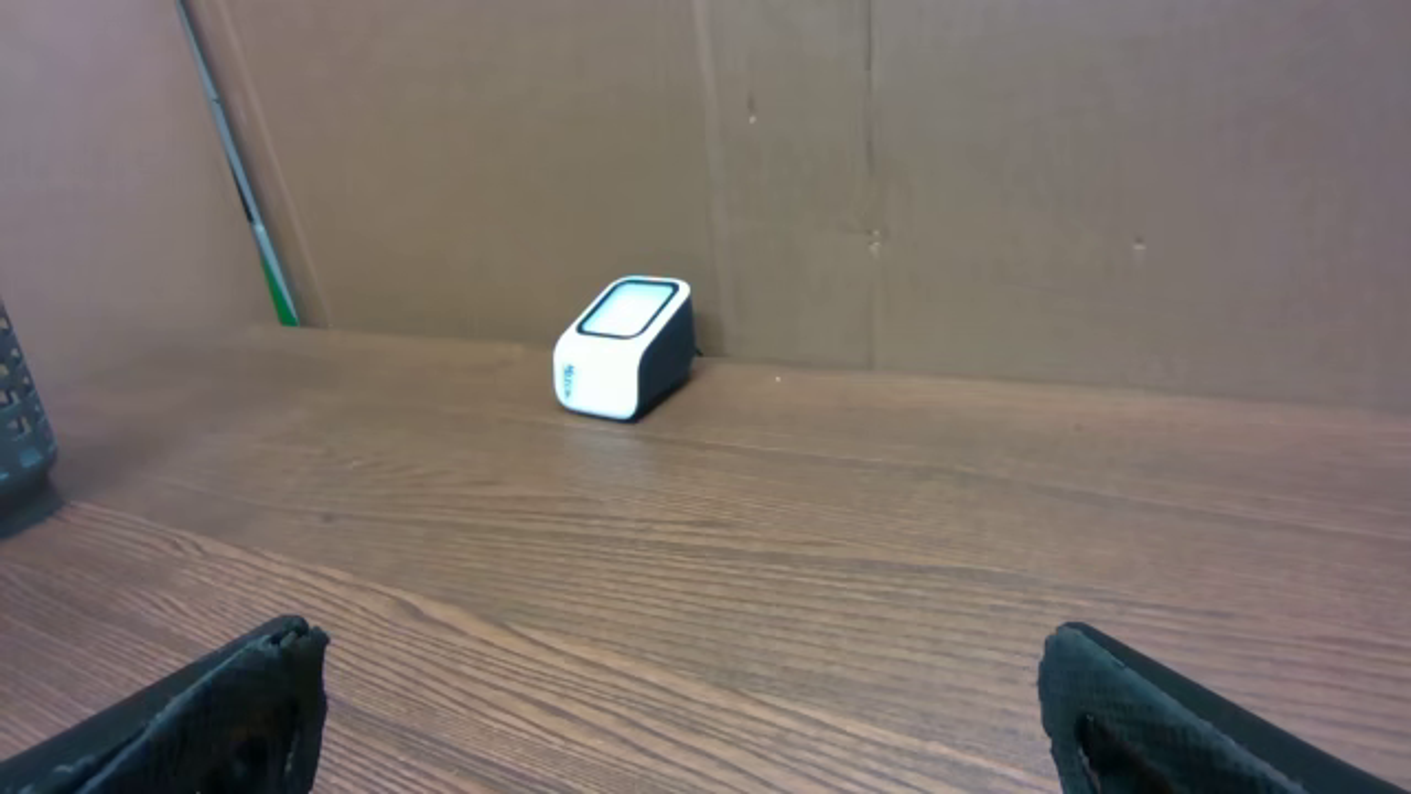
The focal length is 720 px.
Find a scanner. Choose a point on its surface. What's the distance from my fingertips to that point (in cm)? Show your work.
Where the fingertips would meet: pixel (697, 656), depth ≈ 9.5 cm
Scanner: pixel (625, 349), depth ≈ 58.4 cm
Forward = object depth - fingertip depth = 58.4 - 9.5 = 48.9 cm
Right of the fingertips ≈ -6.0 cm
Down from the fingertips ≈ -7.1 cm
Straight-line distance = √(forward² + right² + down²) = √(48.9² + (-6.0)² + (-7.1)²) = 49.8 cm
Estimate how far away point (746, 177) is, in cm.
62.7
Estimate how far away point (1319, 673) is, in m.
0.305
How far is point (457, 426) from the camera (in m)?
0.630
